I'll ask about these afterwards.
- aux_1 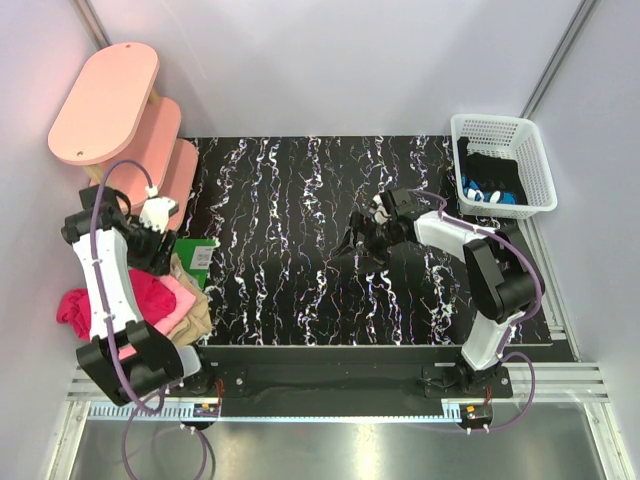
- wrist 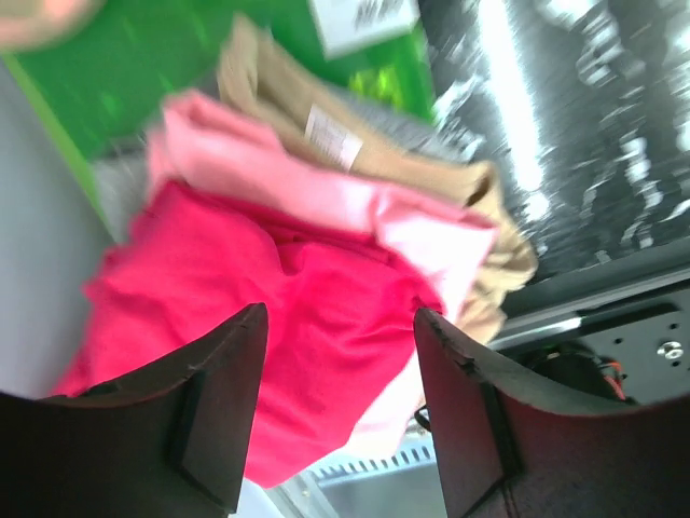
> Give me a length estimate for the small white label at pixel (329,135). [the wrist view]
approximately 3cm
